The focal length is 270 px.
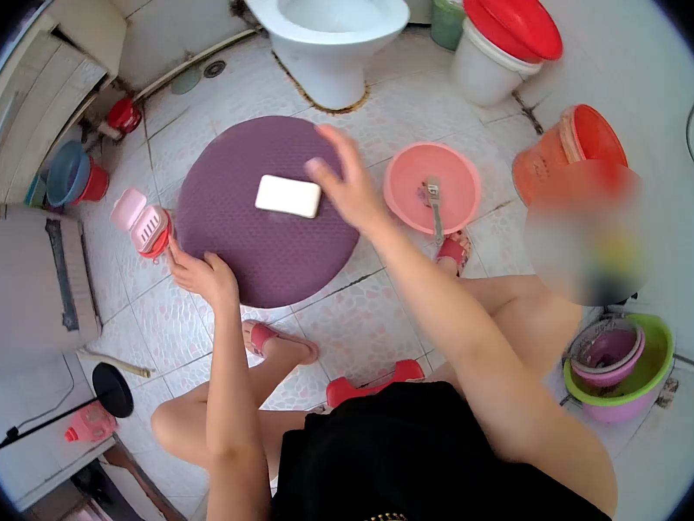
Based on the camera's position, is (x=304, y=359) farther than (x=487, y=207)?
No

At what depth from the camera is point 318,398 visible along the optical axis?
0.74m

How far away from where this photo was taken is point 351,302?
30.45 inches

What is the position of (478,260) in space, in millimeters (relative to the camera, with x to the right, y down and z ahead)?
(422, -1, 787)

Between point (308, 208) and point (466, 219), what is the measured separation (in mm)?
522

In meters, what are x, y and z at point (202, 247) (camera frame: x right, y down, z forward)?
(-0.248, -0.023, 0.413)

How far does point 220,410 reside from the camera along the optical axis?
29.1cm

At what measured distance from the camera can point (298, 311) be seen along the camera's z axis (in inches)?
30.50

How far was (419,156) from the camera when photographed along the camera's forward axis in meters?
0.74

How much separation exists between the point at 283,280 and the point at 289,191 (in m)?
0.14

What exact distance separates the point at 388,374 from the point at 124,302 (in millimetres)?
986

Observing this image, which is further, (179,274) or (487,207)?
(487,207)

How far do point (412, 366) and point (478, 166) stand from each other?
0.68 meters

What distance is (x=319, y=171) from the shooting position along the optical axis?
33.0 cm

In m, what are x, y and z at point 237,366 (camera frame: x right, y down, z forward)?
(-0.156, 0.150, 0.338)

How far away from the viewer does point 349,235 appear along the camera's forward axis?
0.44 metres

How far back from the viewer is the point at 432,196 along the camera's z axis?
0.73 m

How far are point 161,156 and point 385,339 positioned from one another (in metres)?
1.02

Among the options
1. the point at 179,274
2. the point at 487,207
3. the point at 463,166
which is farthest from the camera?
the point at 487,207

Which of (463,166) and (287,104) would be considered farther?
(287,104)

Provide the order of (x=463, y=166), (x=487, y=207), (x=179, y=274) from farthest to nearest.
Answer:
(x=487, y=207), (x=463, y=166), (x=179, y=274)

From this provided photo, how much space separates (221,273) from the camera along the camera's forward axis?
1.205 feet

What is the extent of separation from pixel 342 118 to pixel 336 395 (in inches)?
34.55
